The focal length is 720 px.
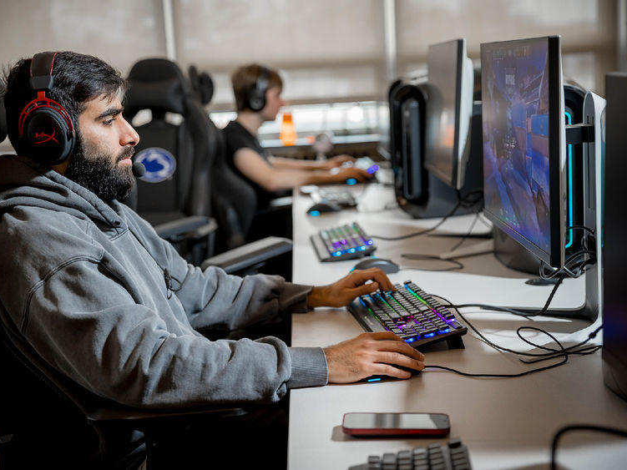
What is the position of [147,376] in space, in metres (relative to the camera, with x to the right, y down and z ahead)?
(-0.24, 0.20, 1.04)

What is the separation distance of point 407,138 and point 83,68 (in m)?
1.38

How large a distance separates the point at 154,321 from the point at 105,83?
462 millimetres

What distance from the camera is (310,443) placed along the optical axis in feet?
3.11

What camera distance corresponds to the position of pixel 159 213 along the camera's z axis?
2.98 metres

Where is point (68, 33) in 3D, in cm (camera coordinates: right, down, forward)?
(-149, -122, 437)

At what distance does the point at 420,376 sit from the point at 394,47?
11.8 ft

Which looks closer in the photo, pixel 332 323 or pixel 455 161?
pixel 332 323

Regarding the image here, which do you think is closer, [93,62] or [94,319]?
[94,319]

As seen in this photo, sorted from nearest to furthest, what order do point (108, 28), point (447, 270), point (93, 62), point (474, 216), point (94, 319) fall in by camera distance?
point (94, 319), point (93, 62), point (447, 270), point (474, 216), point (108, 28)

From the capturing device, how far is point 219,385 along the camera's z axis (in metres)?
1.07

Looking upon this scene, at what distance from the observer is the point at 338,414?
1.03 meters

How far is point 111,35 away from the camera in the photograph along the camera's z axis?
437 cm

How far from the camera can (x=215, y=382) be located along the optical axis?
107cm

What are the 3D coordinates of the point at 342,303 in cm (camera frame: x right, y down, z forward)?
(6, 14, 150)

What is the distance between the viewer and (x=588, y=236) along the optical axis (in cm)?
128

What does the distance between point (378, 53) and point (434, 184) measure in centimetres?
227

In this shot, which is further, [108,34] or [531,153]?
[108,34]

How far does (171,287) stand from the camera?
1480 mm

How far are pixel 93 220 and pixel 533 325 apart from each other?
81 cm

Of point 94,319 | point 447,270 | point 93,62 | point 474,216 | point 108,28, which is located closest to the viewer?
point 94,319

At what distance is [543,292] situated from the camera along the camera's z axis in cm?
154

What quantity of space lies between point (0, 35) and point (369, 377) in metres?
4.04
